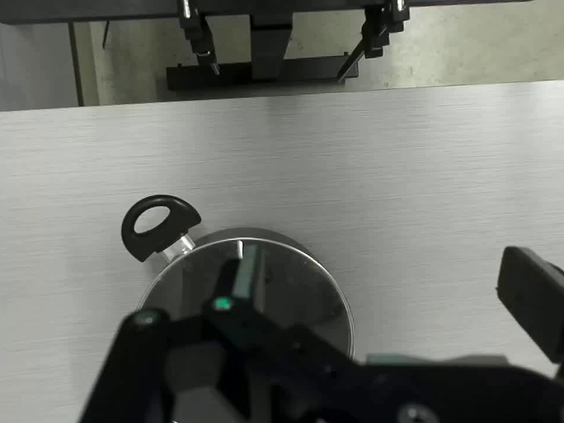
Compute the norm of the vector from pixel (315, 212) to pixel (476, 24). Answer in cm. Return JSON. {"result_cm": 118.8}
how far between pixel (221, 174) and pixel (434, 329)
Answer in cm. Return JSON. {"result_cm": 37.3}
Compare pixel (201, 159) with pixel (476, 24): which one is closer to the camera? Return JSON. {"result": "pixel (201, 159)"}
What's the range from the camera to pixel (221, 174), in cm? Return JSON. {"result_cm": 57.2}
